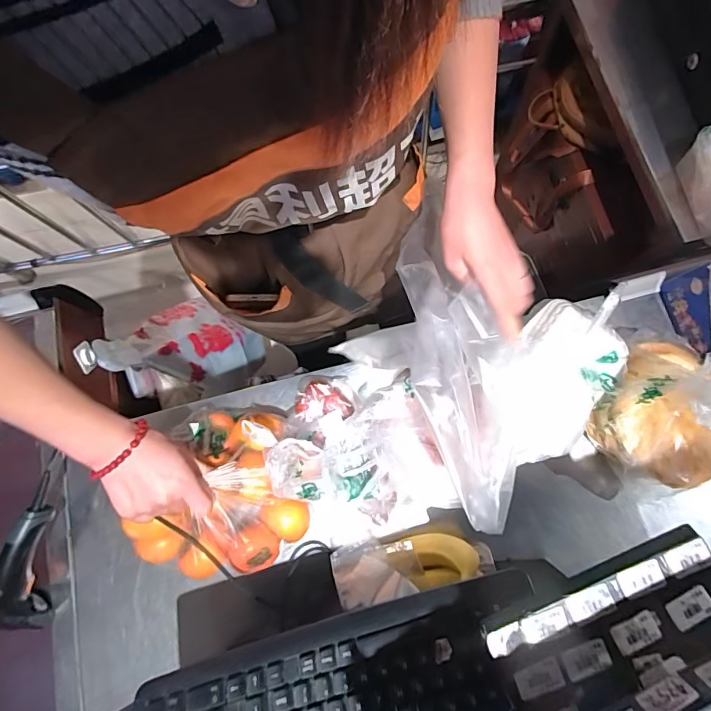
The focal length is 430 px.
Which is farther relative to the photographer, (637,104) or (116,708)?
(637,104)

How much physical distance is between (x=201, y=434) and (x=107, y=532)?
0.219 m

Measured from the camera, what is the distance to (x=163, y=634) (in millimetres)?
624

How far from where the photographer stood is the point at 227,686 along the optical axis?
0.441m

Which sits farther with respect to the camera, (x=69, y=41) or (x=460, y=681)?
(x=460, y=681)

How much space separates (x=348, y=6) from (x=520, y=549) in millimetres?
630

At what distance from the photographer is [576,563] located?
1.930 feet

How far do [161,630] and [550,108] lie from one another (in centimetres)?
118.5

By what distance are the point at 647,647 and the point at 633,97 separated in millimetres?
848

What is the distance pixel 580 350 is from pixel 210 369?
30.17 inches

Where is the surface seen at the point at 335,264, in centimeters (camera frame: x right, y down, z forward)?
(-2.1, -10.9, 50.5)

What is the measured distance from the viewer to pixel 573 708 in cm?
33.6

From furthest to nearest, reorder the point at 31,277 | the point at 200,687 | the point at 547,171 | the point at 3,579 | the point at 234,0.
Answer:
the point at 31,277
the point at 547,171
the point at 3,579
the point at 200,687
the point at 234,0

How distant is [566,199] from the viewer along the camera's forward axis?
966mm

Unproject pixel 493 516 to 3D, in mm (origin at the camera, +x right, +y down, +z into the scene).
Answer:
(120, 135, 373)

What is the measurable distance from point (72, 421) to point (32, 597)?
33.5 cm

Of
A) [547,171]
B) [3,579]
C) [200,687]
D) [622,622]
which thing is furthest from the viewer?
[547,171]

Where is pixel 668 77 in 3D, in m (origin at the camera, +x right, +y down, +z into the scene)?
(0.576, -0.512, 0.710)

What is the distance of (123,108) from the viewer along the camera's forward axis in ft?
0.725

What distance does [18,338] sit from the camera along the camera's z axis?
0.425 metres

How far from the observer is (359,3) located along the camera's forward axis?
0.177 meters

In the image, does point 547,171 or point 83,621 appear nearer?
point 83,621

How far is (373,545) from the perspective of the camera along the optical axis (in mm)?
564
